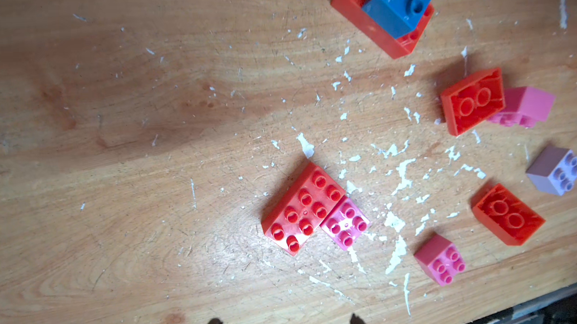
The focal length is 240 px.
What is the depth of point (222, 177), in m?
0.184
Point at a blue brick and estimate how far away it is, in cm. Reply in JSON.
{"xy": [396, 5], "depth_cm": 14.9}
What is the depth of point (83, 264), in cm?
17.8
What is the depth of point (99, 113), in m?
0.157
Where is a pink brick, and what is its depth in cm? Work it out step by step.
Location: (439, 258)
Endpoints: (426, 273), (455, 247)
Size in the image = √((455 − 426)² + (273 − 247)²) = 39 px
True size ≈ 3.4 cm
Depth = focal length × true size ÷ size in the image = 240 × 3.4 ÷ 39 = 20.9 cm
